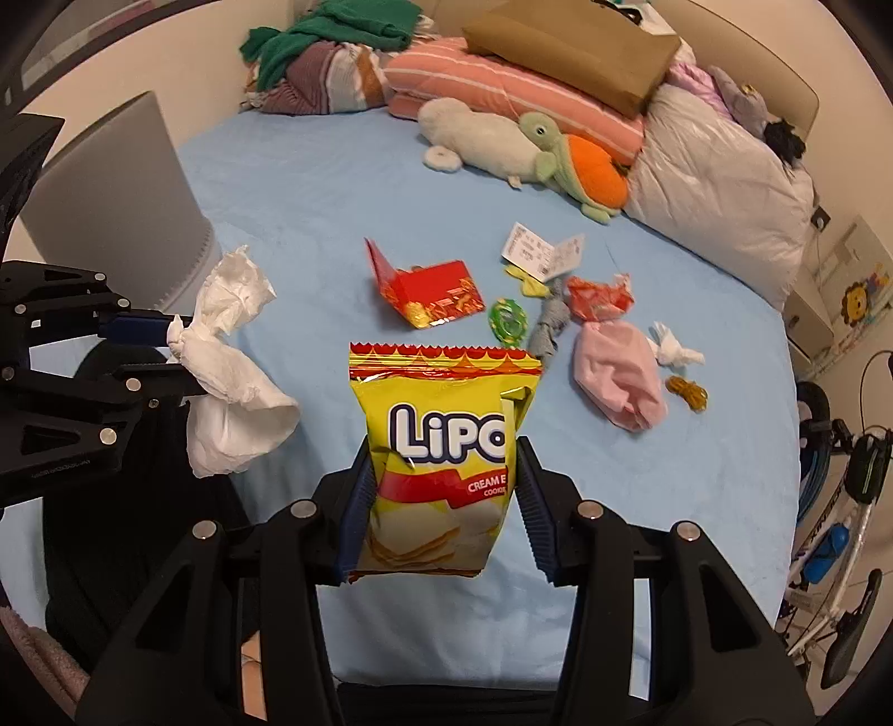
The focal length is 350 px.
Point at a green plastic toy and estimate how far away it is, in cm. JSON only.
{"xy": [508, 321], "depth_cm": 39.9}
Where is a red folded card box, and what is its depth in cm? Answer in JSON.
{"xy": [430, 291], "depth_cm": 41.3}
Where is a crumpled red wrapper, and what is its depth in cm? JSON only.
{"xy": [598, 299], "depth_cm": 39.3}
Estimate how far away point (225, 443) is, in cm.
13.0
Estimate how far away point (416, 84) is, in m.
0.595
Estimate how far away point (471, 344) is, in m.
0.389
